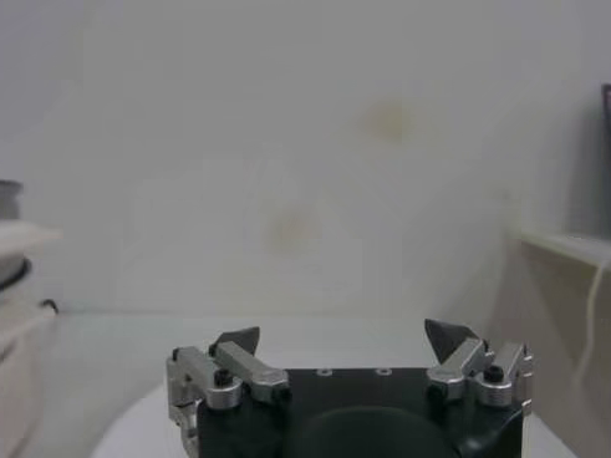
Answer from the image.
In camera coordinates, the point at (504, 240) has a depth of 70.2 centimeters.
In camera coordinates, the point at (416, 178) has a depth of 68.2 centimeters.
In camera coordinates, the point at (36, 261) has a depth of 64.9 centimeters.
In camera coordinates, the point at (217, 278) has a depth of 67.3 centimeters.
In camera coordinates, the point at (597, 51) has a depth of 68.0 centimeters.
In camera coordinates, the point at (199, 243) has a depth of 66.5 centimeters.
